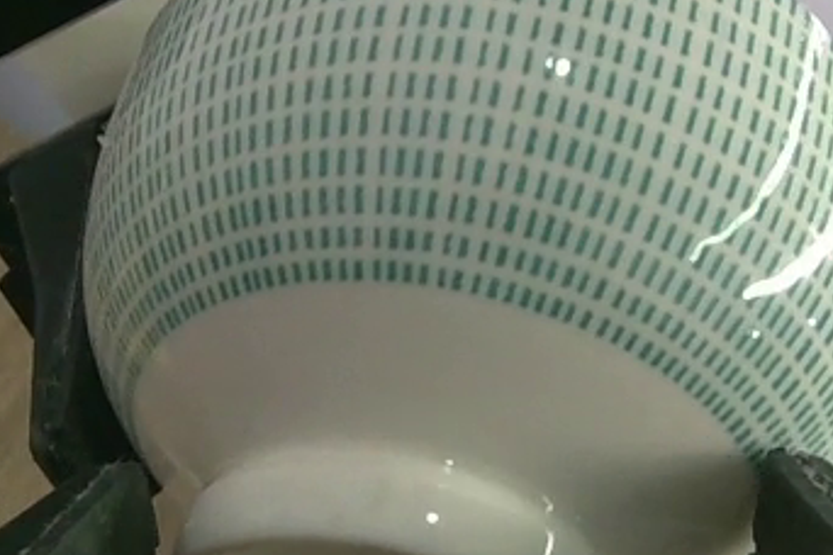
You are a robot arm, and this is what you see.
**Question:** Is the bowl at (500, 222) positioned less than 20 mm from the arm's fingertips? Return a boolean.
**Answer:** False

